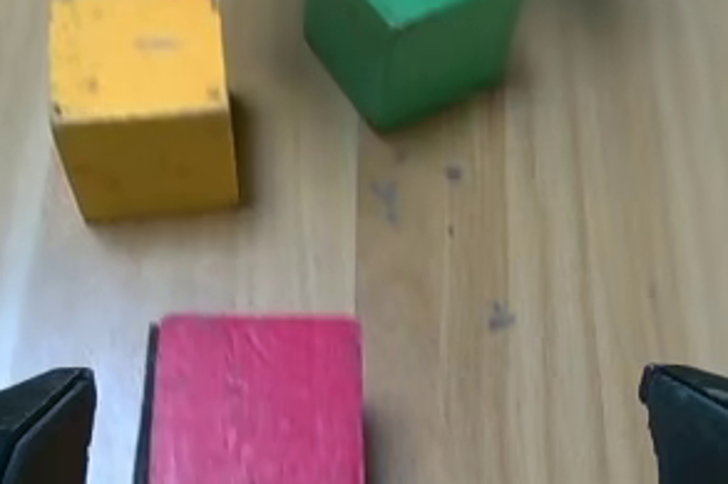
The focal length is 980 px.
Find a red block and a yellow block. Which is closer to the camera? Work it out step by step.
Red block: at (257, 440), depth ≈ 17.9 cm
Yellow block: at (140, 103), depth ≈ 21.3 cm
Comparison: 17.9 < 21.3
Closer: red block
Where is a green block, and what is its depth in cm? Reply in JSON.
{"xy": [411, 23], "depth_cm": 22.0}
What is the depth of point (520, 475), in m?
0.216
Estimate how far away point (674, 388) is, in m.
0.113
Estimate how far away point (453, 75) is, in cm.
24.6
